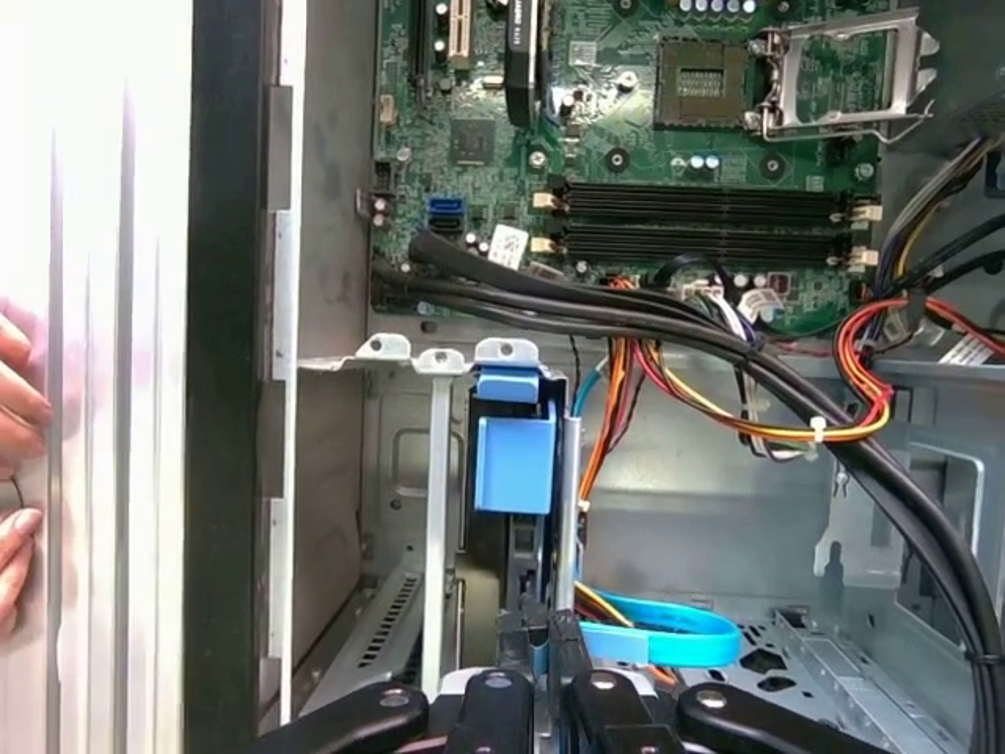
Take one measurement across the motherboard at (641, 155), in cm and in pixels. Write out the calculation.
Actual size ≈ 24.4 cm
Endpoints: (374, 141), (878, 168)
Size in pixels = √((878 − 374)² + (168 − 141)²) = 505 px
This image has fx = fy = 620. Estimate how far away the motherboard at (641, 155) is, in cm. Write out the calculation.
Distance from the camera = focal length × actual size ÷ size in pixels = 620 × 24.4 ÷ 505 = 30.0 cm
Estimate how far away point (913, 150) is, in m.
0.301
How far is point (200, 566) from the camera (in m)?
0.162
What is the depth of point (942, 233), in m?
0.302
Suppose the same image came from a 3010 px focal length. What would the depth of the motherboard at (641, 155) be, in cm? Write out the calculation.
Distance from the camera = focal length × actual size ÷ size in pixels = 3010 × 24.4 ÷ 505 = 145.4 cm
